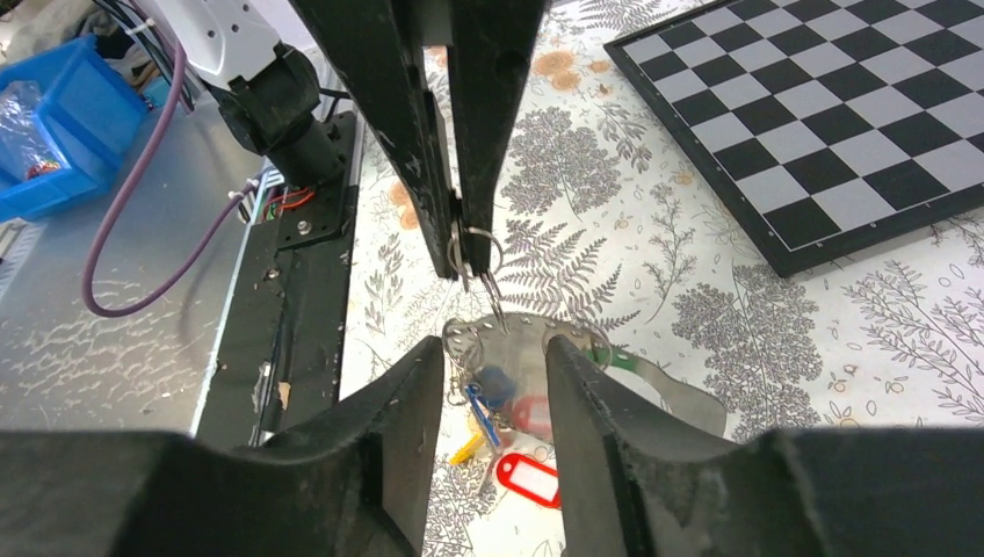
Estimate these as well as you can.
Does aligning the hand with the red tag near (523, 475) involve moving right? yes
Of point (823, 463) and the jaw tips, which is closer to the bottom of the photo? point (823, 463)
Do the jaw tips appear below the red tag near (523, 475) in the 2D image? no
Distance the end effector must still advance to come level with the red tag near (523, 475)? 2.7 centimeters
